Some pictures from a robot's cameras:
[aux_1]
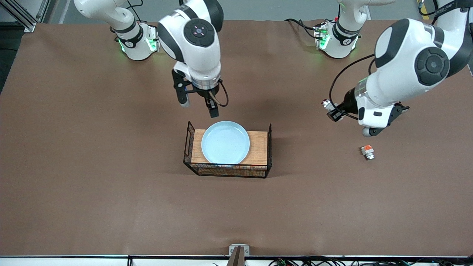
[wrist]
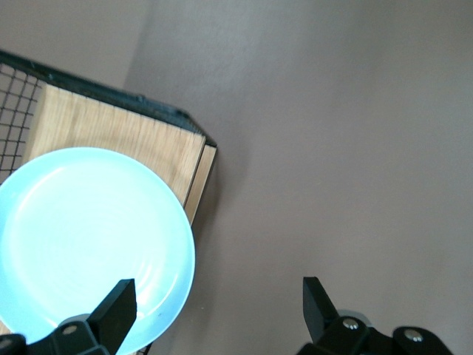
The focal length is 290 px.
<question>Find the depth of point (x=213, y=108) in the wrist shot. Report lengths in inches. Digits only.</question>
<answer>16.2</answer>
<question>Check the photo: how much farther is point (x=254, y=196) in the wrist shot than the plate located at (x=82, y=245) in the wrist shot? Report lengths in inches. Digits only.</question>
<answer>6.6</answer>
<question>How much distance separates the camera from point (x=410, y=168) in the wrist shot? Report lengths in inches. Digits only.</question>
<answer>16.5</answer>
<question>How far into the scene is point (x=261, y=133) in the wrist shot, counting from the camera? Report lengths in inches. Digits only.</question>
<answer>16.3</answer>
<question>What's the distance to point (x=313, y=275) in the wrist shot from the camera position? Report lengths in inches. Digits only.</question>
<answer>16.9</answer>
